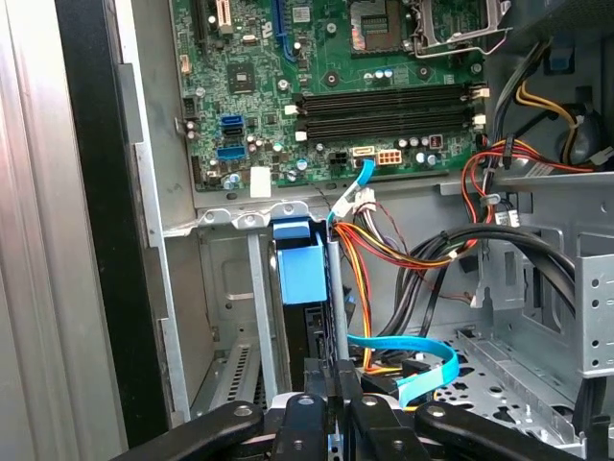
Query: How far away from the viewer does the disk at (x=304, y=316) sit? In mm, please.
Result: 189 mm
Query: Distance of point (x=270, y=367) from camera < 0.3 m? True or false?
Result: True
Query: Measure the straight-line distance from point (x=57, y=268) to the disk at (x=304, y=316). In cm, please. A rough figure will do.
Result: 27 cm
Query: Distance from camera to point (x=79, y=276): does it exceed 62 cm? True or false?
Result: False
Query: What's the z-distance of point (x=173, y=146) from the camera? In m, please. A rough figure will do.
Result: 0.28 m
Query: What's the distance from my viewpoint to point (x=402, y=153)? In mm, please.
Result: 317 mm
